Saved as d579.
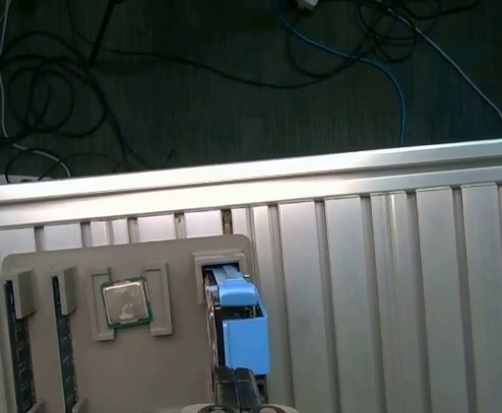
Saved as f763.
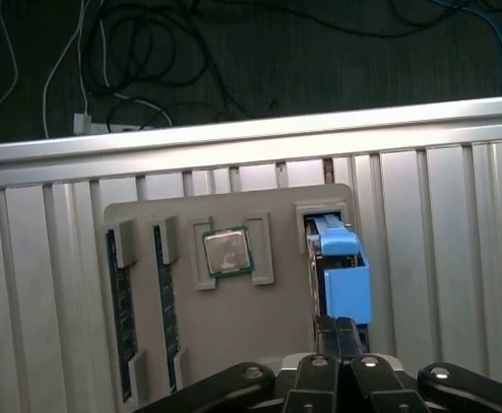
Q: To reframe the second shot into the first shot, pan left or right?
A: Right.
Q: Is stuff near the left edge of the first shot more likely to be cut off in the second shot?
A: No.
